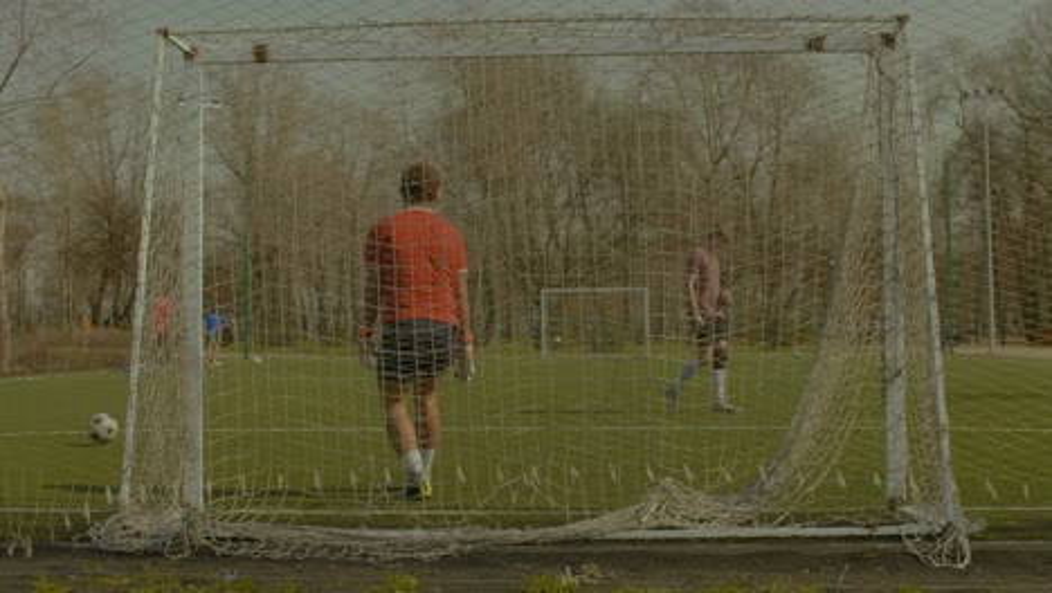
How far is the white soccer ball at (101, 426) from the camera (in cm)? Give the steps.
Edges: (88, 428), (119, 428)
Actual span ≈ 25.2 cm
Span in pixels = 119 - 88 = 31 px
Focal length ≈ 1240 px
Distance = focal length · actual span / span in pixels = 1240 · 25.2 / 31 = 1008.0 cm
